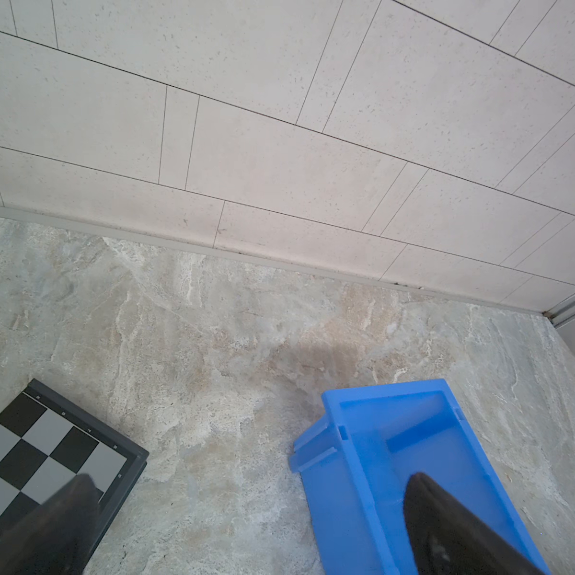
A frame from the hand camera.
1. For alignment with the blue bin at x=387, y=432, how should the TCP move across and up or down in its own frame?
15 cm right / 21 cm down.
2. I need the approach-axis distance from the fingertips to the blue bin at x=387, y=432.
Approximately 21 cm.
